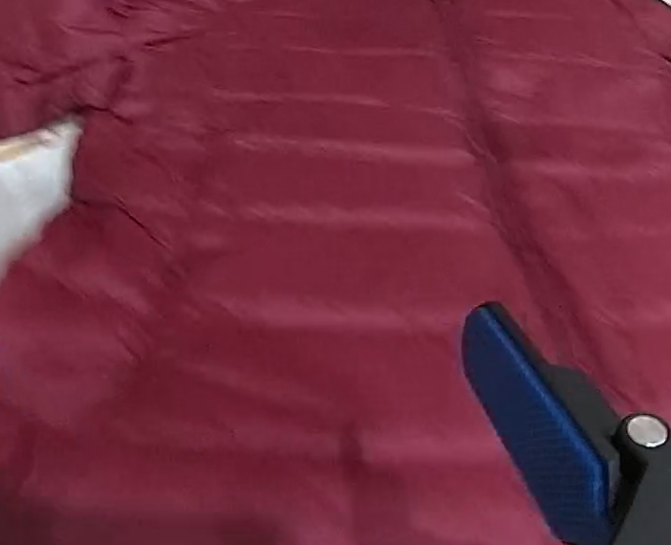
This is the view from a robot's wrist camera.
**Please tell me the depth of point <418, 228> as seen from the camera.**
around 31.5 cm

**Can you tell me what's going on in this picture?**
A gripper finger with a blue pad reaches in over wrinkled, shiny maroon fabric, with a blurry white object poking in at the left edge.

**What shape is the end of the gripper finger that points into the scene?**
It is a flat, elongated paddle with a rounded tip.

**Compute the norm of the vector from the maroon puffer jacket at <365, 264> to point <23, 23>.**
around 34.0 cm

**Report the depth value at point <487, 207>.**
around 33.6 cm

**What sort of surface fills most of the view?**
Creased, glossy cloth

